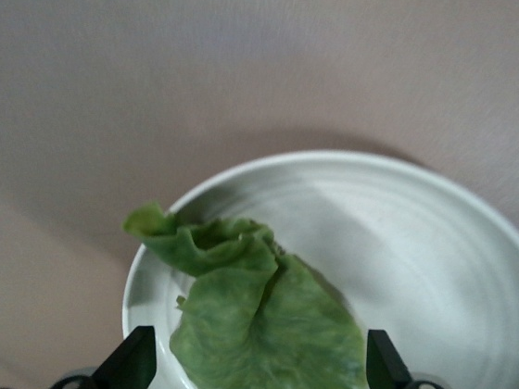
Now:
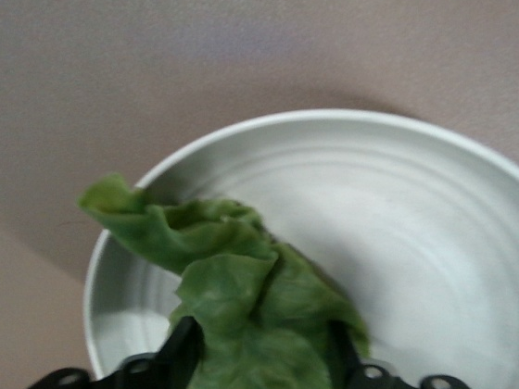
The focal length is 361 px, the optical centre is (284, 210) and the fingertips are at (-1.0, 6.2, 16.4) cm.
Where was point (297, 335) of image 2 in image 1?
[300, 333]
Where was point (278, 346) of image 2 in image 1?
[285, 341]
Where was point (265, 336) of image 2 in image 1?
[273, 332]
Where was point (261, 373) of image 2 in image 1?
[270, 363]
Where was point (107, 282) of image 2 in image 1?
[142, 281]
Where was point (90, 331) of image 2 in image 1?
[126, 320]
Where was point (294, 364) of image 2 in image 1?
[298, 357]
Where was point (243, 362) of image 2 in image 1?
[251, 353]
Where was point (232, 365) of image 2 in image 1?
[239, 355]
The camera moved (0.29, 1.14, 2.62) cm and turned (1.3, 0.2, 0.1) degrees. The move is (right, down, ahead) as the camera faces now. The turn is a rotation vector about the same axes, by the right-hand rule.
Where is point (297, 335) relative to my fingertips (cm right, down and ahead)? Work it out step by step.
In image 1: (300, 333)
Lens distortion: small
Corrected for the turn = (300, 333) rotated by (-1.3, -0.2, -0.1) degrees = (299, 342)
Shift in y = 342 - 335 = 7 px, too small to triangulate
Depth: about 14.5 cm
Right of the camera = (x - centre x) * depth / focal length = (297 - 284) * 14.5 / 361 = 0.5 cm
Down from the camera = (y - centre y) * depth / focal length = (335 - 210) * 14.5 / 361 = 5.0 cm
Offset = (right, down, depth) - fingertips = (0.5, 5.0, 14.5) - (-1.0, 6.2, 16.4) = (1.5, -1.2, -1.9) cm
Is that point where the fingertips would close? maybe
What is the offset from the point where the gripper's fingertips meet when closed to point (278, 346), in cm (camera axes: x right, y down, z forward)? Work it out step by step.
In image 1: (285, 341)
Lens distortion: small
Corrected for the turn = (285, 341) rotated by (-1.3, -0.2, -0.1) degrees = (284, 350)
Shift in x = 284 - 278 = 6 px, too small to triangulate
Depth: about 14.8 cm
Right of the camera = (x - centre x) * depth / focal length = (278 - 284) * 14.8 / 361 = -0.2 cm
Down from the camera = (y - centre y) * depth / focal length = (346 - 210) * 14.8 / 361 = 5.6 cm
Offset = (right, down, depth) - fingertips = (-0.2, 5.6, 14.8) - (-1.0, 6.2, 16.4) = (0.8, -0.6, -1.6) cm
Is that point where the fingertips would close? yes
